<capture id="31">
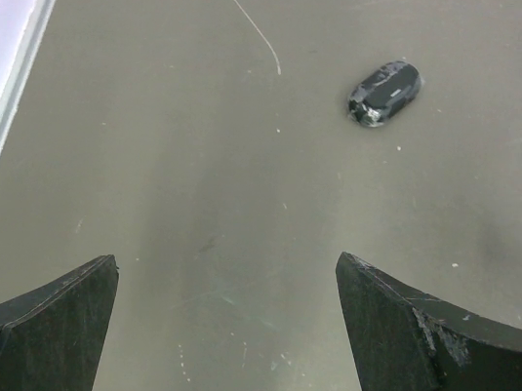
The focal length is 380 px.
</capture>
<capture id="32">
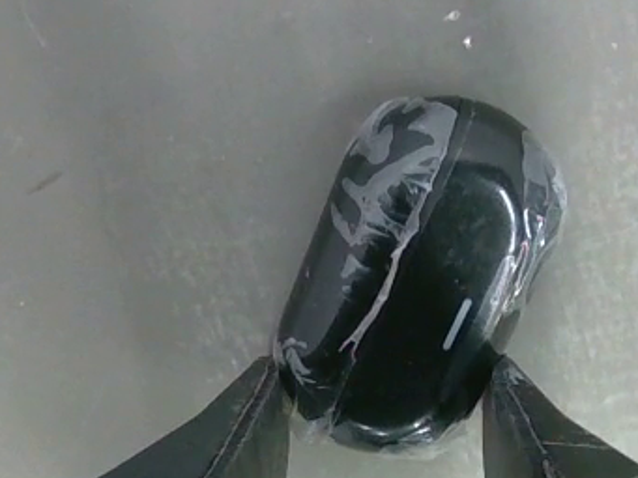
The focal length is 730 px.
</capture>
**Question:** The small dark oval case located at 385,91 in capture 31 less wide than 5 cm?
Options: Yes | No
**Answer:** Yes

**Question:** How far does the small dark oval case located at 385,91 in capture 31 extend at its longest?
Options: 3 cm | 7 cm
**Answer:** 7 cm

